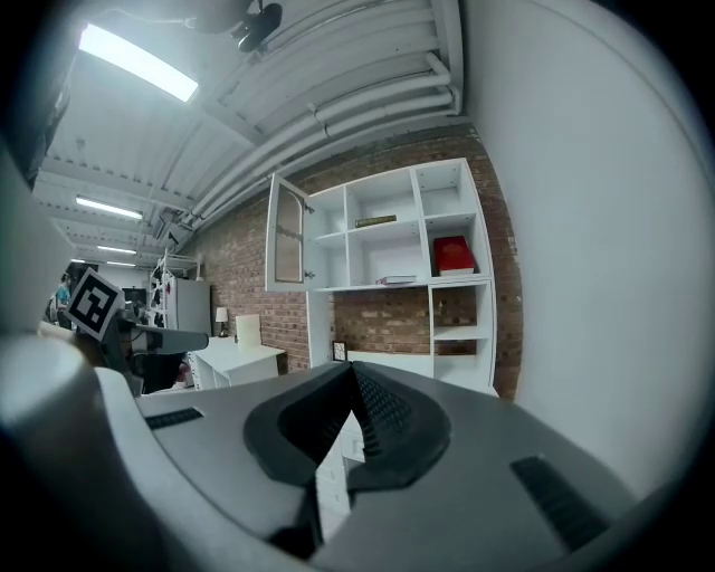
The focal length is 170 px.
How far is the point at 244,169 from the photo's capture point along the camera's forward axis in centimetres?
131.9

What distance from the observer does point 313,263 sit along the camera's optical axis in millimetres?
1064

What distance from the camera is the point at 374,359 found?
1036mm

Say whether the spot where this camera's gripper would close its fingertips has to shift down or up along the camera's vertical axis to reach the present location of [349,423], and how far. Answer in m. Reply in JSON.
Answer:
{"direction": "down", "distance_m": 0.463}

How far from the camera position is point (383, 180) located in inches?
35.83

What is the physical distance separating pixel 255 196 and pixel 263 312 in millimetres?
1433

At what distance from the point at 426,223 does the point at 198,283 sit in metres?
2.793

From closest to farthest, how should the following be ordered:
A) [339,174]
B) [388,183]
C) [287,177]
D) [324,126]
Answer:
[388,183] < [324,126] < [339,174] < [287,177]

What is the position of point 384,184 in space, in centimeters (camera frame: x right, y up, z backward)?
(18.2, 59.2, -95.3)

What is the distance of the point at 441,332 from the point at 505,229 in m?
0.786

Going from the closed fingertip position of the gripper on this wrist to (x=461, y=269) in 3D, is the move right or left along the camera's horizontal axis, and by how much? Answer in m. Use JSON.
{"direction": "right", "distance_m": 0.509}

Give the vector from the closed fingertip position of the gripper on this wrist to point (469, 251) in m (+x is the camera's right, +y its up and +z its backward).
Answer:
(0.599, 0.203, -0.666)

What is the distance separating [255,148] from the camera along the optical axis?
4.199 ft

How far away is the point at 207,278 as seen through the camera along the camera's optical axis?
2.204 metres

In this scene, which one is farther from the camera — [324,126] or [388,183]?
[324,126]

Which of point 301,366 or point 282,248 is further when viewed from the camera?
point 301,366

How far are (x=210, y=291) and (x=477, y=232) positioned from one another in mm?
3182

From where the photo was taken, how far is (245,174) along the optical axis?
4.817 ft

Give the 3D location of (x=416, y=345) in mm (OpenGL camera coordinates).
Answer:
(395, -423, -1024)

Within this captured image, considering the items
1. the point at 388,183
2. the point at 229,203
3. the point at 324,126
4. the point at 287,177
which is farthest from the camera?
the point at 229,203

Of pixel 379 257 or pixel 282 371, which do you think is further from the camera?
pixel 282 371

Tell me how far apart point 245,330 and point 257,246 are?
2.930 ft

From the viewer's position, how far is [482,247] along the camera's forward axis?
67.2cm

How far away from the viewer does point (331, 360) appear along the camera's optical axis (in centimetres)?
115.5

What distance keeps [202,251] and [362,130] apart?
3.108m

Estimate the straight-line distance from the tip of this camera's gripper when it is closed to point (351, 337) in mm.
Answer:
1154

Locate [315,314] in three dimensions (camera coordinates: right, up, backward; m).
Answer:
(-0.254, -0.215, -1.052)
